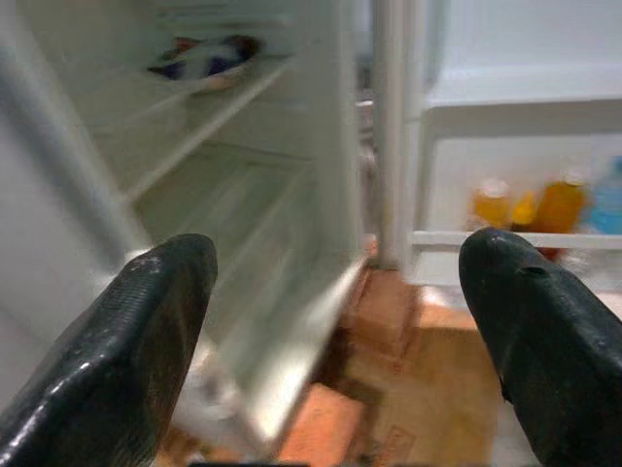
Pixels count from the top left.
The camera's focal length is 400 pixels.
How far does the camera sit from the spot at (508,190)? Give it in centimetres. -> 60.3
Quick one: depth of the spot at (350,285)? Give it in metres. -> 0.807
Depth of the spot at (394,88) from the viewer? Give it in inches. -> 22.9
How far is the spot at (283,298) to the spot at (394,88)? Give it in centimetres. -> 40.5
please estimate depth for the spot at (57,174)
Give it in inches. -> 7.9
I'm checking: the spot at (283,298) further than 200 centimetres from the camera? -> No
